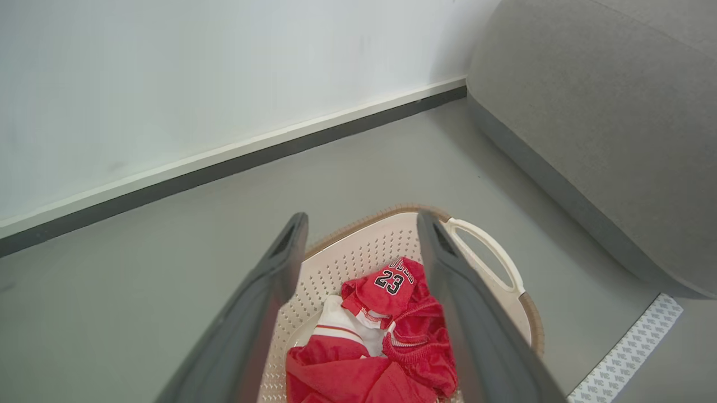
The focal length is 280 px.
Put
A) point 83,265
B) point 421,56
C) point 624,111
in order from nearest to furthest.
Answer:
point 624,111
point 83,265
point 421,56

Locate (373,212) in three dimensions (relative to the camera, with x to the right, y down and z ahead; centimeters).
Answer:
(2.9, 3.4, 50.9)

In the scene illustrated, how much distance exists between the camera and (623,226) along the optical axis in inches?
15.22

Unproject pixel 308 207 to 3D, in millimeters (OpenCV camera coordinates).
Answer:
(-92, 24, 511)

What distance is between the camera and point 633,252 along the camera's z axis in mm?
393

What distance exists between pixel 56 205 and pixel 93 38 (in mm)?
279

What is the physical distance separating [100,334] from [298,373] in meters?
0.289

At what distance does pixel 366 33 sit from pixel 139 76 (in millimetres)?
352

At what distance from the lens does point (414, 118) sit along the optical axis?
68.3 centimetres

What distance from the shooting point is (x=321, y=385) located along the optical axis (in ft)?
1.033

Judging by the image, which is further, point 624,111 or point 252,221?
point 252,221

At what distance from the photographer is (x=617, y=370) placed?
36.3 cm

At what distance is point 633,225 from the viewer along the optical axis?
1.220 feet

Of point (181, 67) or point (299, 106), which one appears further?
point (299, 106)

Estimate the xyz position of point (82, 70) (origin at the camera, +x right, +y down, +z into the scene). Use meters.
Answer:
(-0.334, -0.151, 0.313)

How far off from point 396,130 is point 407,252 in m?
0.337

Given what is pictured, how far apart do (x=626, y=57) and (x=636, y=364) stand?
1.386 ft

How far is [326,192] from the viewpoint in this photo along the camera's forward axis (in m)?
0.533

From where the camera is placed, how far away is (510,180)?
1.859 ft

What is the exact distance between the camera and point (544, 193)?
21.50 inches

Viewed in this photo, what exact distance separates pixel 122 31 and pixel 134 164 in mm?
208

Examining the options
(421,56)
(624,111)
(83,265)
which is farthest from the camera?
(421,56)

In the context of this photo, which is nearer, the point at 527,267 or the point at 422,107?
the point at 527,267
